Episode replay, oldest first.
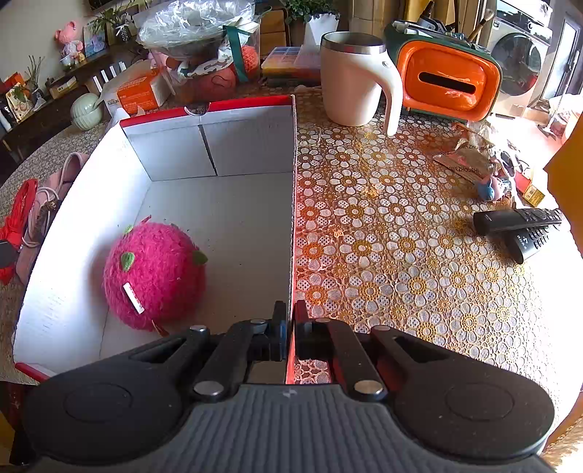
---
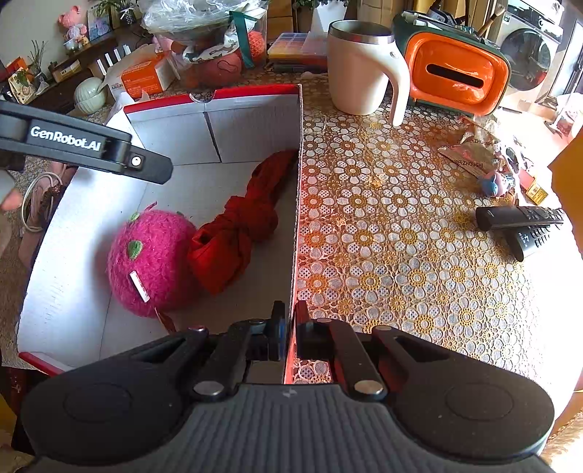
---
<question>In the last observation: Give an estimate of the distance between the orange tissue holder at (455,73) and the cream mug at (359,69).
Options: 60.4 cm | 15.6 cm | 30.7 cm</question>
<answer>15.6 cm</answer>
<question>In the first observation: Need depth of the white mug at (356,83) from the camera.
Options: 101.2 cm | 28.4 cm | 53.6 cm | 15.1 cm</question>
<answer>28.4 cm</answer>
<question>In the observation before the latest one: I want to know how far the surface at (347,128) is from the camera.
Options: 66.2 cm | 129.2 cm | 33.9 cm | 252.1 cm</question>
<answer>33.9 cm</answer>
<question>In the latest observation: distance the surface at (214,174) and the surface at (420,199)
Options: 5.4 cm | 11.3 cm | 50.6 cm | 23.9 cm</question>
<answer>23.9 cm</answer>
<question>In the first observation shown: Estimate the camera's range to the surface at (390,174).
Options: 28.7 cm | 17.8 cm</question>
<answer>28.7 cm</answer>
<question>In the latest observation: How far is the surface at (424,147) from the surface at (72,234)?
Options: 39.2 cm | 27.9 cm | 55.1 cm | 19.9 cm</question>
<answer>39.2 cm</answer>
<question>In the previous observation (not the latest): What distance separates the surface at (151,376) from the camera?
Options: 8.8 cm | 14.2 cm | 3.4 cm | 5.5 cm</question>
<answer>5.5 cm</answer>
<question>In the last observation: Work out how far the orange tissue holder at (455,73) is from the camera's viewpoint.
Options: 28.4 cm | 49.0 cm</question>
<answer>28.4 cm</answer>
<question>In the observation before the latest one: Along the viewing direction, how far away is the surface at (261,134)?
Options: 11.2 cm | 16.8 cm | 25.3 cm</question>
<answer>25.3 cm</answer>
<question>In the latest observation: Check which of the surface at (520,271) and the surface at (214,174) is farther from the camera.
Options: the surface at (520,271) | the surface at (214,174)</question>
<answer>the surface at (214,174)</answer>
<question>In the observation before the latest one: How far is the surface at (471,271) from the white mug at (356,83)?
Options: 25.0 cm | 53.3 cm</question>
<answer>25.0 cm</answer>
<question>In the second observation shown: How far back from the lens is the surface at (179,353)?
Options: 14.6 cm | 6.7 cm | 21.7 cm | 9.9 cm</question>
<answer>6.7 cm</answer>
